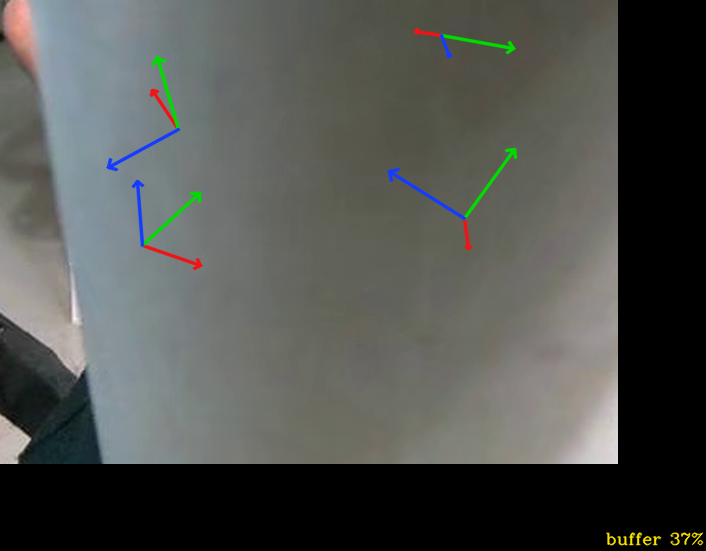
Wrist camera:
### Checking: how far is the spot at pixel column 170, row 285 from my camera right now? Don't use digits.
five centimetres

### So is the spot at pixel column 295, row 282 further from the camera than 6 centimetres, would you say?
no

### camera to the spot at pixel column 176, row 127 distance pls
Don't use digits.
four centimetres

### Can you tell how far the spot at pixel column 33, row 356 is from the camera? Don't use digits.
seventeen centimetres

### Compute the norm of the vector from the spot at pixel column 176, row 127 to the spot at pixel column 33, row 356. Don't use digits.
fourteen centimetres

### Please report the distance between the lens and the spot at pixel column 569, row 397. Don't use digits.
five centimetres

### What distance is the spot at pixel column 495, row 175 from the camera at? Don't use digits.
four centimetres

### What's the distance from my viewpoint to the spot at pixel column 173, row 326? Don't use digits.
five centimetres

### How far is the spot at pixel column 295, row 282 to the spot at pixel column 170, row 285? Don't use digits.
one centimetre

